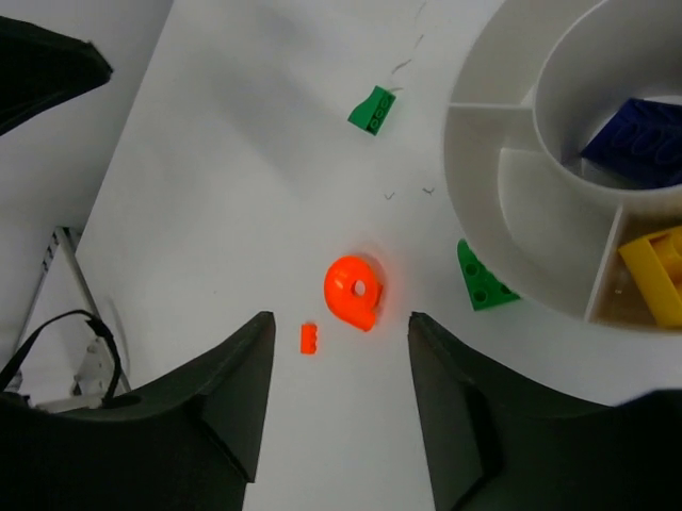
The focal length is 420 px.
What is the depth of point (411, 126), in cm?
29.8
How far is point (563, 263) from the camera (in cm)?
21.9
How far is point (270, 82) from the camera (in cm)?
39.0
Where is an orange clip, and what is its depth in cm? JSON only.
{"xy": [352, 303], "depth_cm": 30.8}
